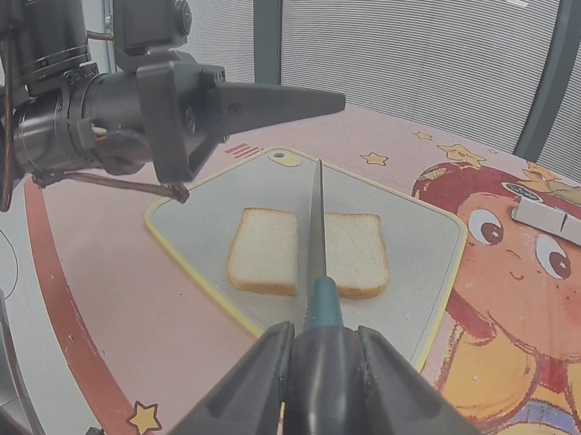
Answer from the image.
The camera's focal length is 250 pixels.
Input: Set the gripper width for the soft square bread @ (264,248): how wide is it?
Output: Somewhere near 0.049 meters.
